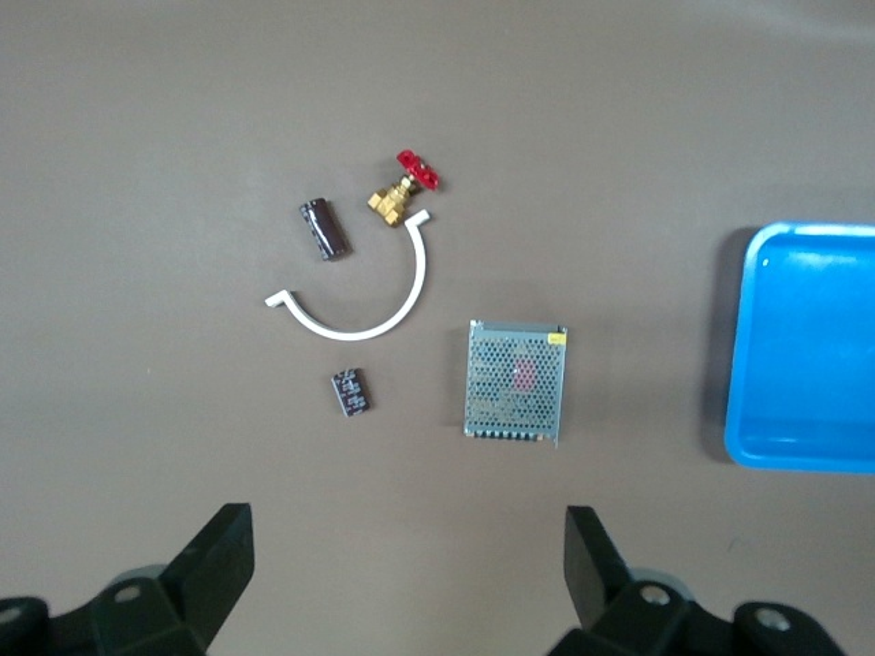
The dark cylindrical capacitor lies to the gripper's left.
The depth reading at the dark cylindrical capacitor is 55.8 cm.
